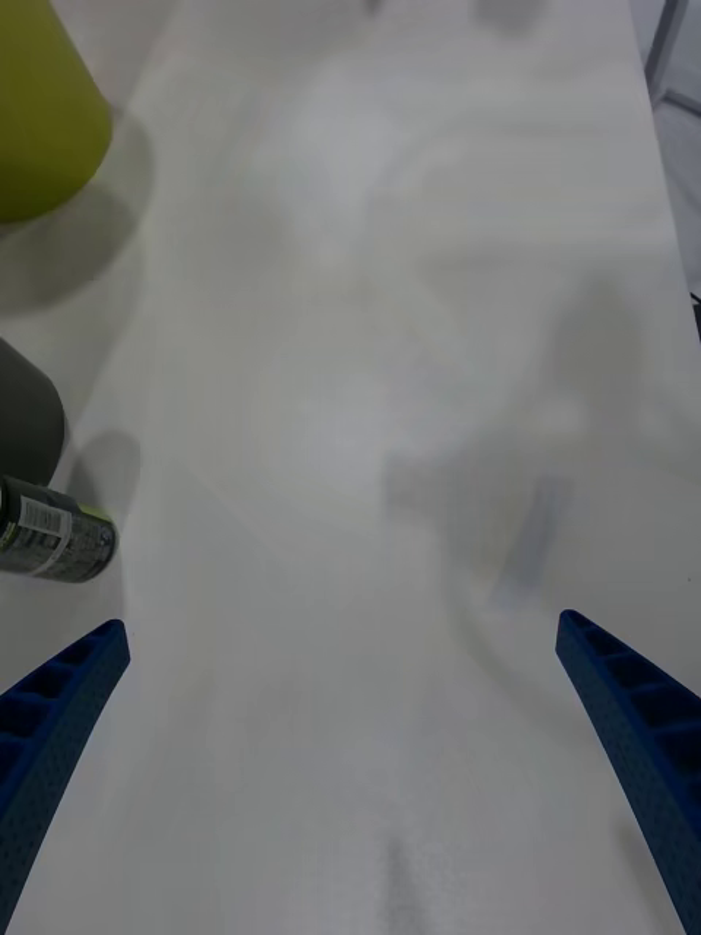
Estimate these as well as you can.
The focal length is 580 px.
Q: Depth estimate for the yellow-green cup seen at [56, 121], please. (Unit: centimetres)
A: 43.7 cm
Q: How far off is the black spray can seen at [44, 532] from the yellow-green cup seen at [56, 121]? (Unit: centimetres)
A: 33.1 cm
